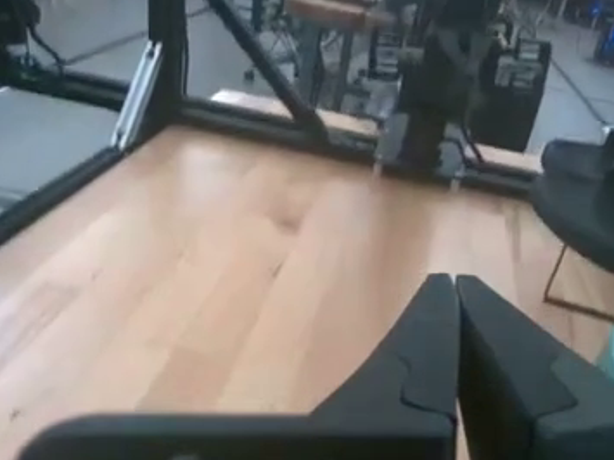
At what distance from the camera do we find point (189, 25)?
0.766 meters

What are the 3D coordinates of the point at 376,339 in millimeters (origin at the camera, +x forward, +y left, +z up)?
(477, -60, -93)

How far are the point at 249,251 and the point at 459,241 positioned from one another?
237 millimetres

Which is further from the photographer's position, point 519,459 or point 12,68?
point 12,68

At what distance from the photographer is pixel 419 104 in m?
0.739

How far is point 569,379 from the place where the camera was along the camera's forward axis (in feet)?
0.213

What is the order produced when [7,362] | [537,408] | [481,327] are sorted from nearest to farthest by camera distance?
[537,408], [481,327], [7,362]

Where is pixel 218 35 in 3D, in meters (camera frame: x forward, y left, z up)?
(0.777, 0.114, 0.260)

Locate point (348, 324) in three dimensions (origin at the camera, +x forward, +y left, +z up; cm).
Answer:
(49.1, -3.7, -8.1)

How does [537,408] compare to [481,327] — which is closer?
[537,408]

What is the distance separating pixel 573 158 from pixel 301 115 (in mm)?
446

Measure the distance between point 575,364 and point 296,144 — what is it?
2.441 feet

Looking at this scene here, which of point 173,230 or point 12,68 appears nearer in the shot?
point 173,230

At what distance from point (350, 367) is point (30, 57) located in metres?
0.705

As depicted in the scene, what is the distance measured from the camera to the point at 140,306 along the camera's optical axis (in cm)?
48.6

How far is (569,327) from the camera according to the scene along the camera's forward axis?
513mm

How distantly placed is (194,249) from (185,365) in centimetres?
15.4

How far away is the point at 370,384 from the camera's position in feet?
0.222

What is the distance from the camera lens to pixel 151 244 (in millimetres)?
563

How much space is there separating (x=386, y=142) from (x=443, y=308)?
2.277 ft

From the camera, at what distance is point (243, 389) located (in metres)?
0.419

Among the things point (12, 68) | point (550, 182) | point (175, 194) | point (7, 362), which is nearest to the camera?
point (550, 182)

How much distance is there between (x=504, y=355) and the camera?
0.072 m
